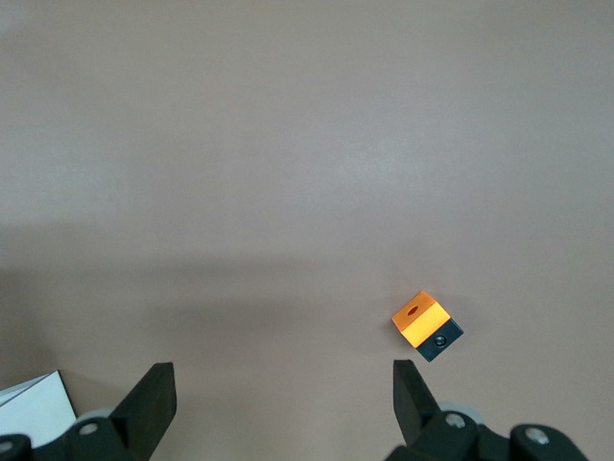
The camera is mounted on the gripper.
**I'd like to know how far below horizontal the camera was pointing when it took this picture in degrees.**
85 degrees

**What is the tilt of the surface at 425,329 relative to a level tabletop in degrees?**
6 degrees

